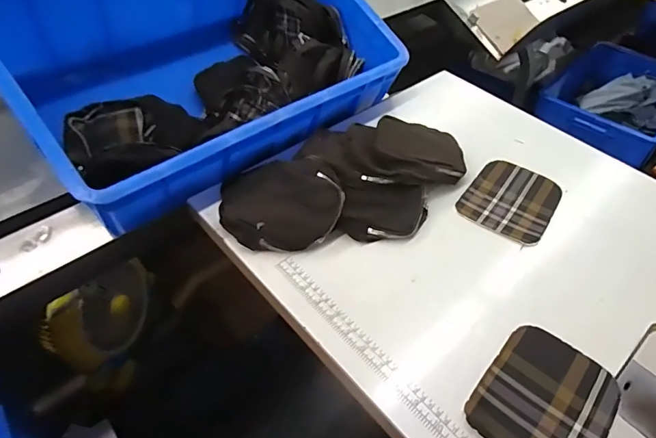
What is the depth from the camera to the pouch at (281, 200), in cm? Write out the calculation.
Opposite edges: (219, 205), (343, 205)
True size across the line of sight ~ 16.0 cm
Size in the image = 343 - 219 = 124 px
Focal length ~ 440 px
Depth = focal length * true size / size in the image = 440 * 16.0 / 124 = 56.8 cm
